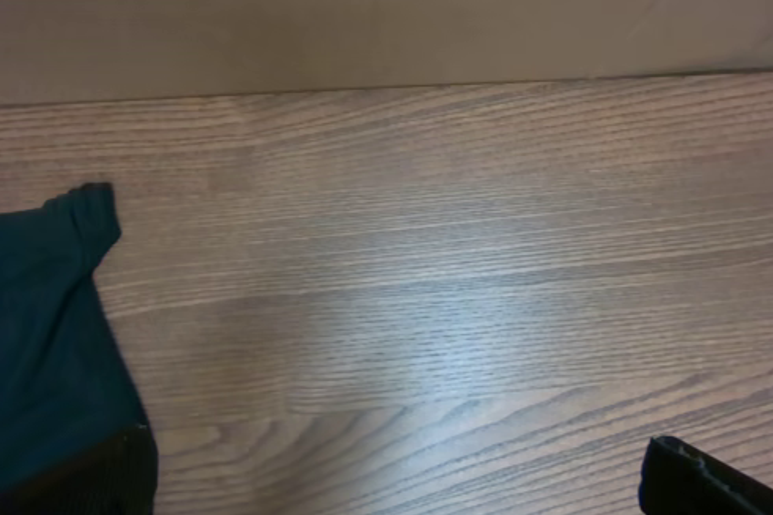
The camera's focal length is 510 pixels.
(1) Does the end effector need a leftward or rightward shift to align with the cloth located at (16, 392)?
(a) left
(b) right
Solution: (a)
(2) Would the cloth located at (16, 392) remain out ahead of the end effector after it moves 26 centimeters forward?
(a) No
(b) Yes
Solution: (a)
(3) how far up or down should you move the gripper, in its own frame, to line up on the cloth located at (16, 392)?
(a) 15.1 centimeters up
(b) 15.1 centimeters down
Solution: (b)
